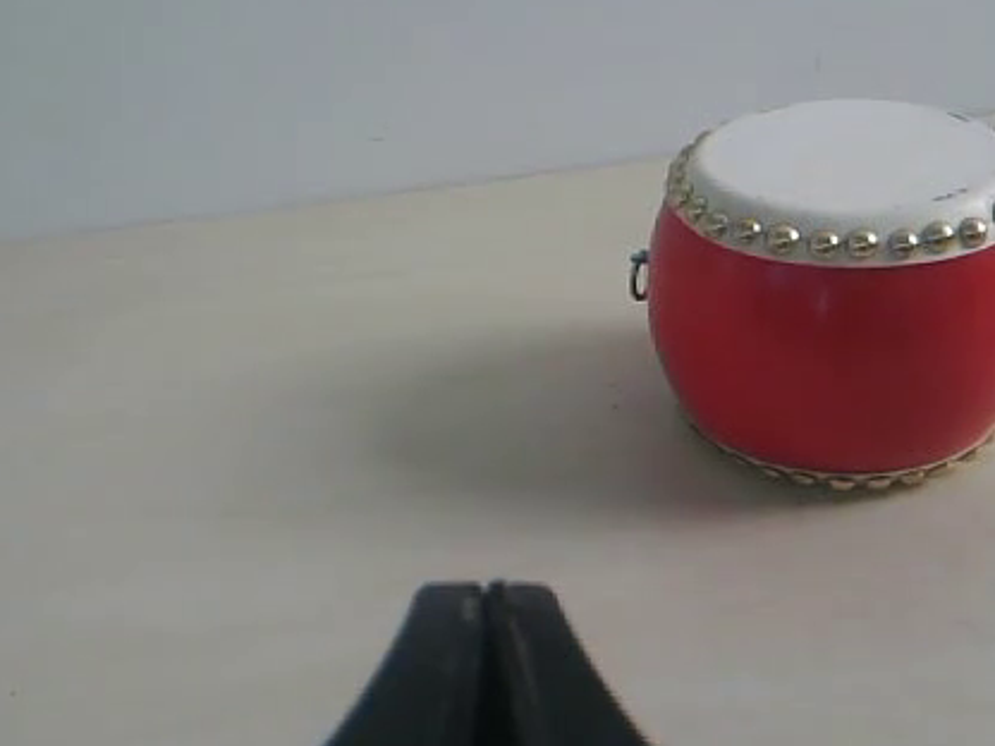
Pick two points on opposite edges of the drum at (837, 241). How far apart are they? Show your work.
Physical size ≈ 14.4 cm
Edges: (803, 104), (899, 484)
Size in pixels = √((899 - 803)² + (484 - 104)²) = 392 px
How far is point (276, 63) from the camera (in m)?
0.641
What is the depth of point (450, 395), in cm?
49.8
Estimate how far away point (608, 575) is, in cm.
39.5
